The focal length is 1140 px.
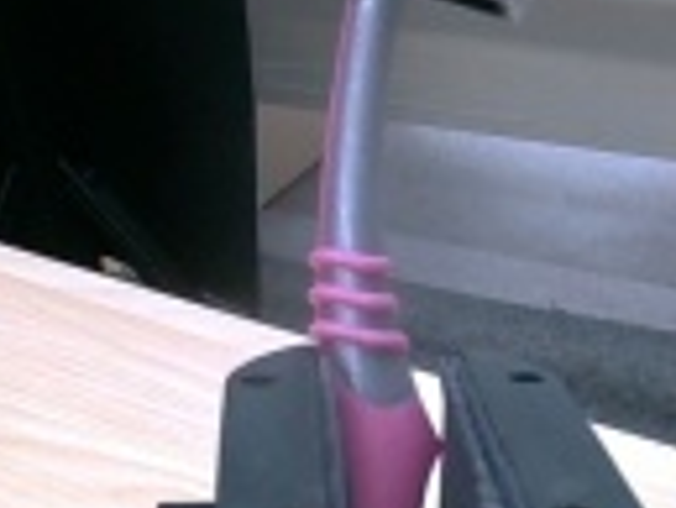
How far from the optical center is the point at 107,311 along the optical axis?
0.516 metres

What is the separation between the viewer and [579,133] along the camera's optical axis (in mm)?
1544

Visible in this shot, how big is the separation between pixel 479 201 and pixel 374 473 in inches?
66.05

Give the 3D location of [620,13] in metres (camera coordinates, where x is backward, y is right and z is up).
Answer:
(-1.426, 0.338, 0.286)

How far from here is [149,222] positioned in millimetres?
1561

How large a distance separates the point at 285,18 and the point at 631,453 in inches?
52.60

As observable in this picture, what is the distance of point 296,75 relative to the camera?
5.598 feet

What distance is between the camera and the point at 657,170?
5.171 feet

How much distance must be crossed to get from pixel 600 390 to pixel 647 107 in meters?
0.385

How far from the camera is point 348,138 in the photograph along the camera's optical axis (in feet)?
0.331

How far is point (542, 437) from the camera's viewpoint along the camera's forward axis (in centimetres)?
8.9

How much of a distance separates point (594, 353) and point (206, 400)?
1271mm

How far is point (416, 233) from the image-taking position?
1.841 m

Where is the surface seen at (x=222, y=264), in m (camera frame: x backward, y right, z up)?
(-1.573, -0.160, -0.017)

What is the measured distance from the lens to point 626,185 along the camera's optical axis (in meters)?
1.619

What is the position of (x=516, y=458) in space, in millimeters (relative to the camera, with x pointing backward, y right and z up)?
(-85, 13, -15)

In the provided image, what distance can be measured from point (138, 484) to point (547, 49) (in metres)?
1.194
